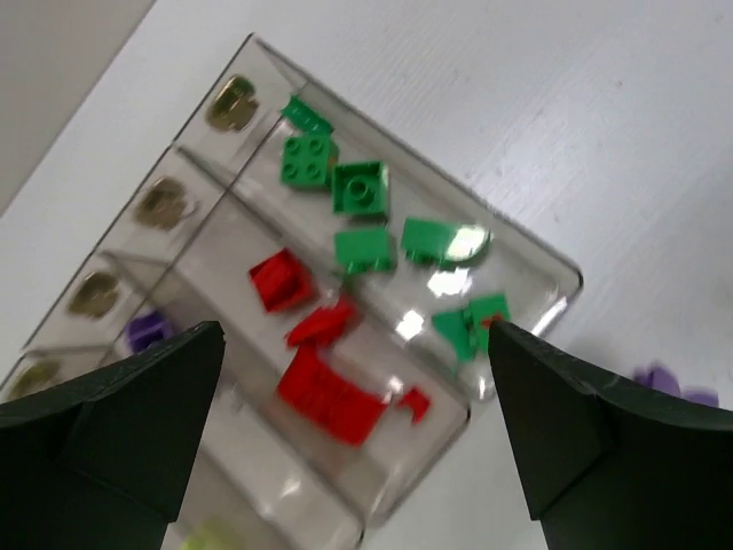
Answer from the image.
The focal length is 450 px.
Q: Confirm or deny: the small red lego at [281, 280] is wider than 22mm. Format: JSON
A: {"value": true}
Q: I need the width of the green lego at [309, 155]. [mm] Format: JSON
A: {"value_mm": 35}
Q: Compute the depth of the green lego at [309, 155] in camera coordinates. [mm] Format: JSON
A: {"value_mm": 286}
